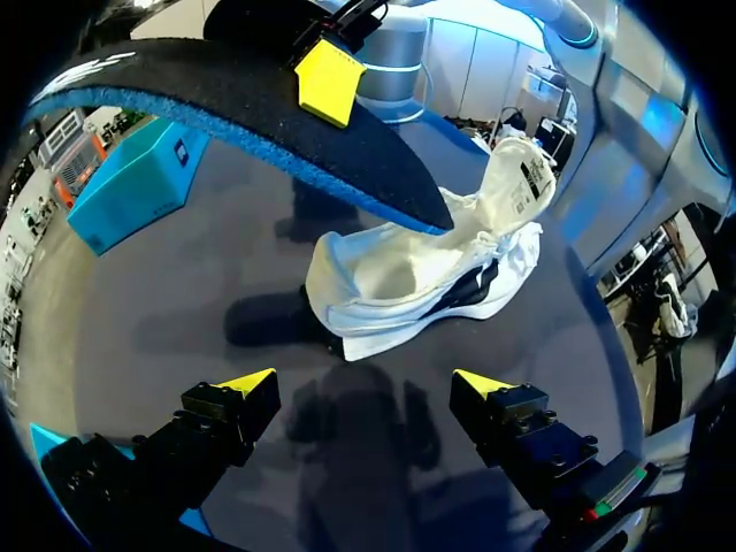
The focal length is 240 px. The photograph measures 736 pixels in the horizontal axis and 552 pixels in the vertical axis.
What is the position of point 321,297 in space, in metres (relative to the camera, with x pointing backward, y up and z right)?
(-0.164, -0.011, -0.031)

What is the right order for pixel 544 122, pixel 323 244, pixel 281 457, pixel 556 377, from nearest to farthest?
pixel 323 244 < pixel 281 457 < pixel 556 377 < pixel 544 122

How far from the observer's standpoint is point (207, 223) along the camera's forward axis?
0.323m

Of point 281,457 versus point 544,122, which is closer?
point 281,457

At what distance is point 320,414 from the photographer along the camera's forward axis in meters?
0.201

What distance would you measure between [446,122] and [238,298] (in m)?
0.633

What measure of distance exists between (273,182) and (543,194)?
0.386 m

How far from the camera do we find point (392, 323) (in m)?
0.186

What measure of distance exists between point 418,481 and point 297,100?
280mm

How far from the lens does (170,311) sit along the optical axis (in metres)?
0.246

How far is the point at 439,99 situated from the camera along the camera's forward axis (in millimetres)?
1858

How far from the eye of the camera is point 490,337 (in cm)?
24.1

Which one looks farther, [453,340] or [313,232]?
[313,232]

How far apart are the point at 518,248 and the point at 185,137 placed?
0.633 m

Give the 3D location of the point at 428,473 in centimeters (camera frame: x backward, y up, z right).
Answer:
(-17.1, -18.1, 5.9)

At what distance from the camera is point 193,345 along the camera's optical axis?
0.227 meters

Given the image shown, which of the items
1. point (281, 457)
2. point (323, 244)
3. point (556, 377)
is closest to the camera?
point (323, 244)

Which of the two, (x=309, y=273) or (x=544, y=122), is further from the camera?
(x=544, y=122)

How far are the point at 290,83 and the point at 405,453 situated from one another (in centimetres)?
26.9

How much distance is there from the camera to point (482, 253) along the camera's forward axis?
16.8 cm

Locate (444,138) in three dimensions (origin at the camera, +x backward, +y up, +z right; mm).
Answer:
(-466, 327, 179)

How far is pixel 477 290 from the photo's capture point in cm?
20.7

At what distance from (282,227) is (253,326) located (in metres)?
0.143
